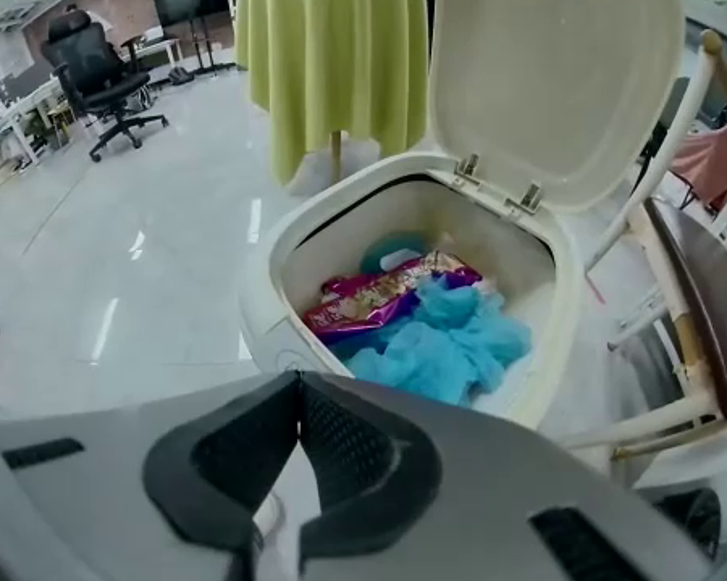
measured depth of the purple wrapper at pixel (369, 304) (millimetres)	249
the purple wrapper at pixel (369, 304) → the yellow cloth at pixel (331, 45) length (millimetres)	683
Distance (the spot at pixel (361, 157), the spot at pixel (112, 163)) (millimetres)	1604
depth at the yellow cloth at pixel (331, 45) (millimetres)	452
further back: the spot at pixel (401, 79) or the spot at pixel (406, 289)	spot at pixel (401, 79)
real distance the spot at pixel (199, 41) to the spot at pixel (406, 289) (millimetres)	5186
